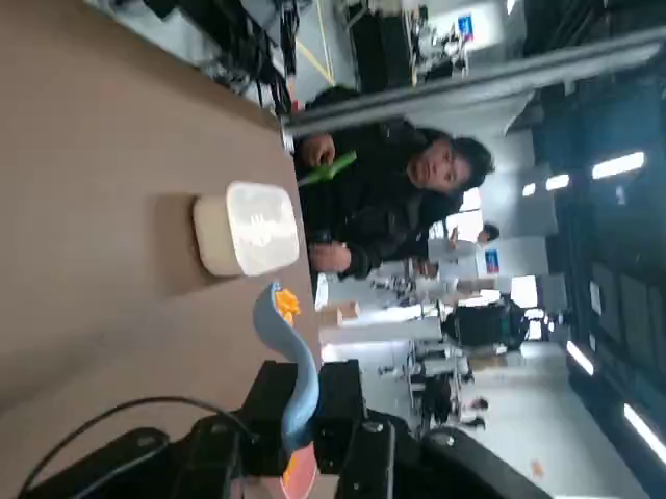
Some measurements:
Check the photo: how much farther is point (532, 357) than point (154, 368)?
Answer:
With point (154, 368) set to zero depth, point (532, 357) sits at 293.5 in.
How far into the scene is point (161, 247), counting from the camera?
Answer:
Point (161, 247) sits 17.8 in from the camera.
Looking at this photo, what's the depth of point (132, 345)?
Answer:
Measured from the camera, point (132, 345) is 15.5 in away.
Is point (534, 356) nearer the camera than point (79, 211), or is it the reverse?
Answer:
Between point (534, 356) and point (79, 211), the one closer to the camera is point (79, 211).
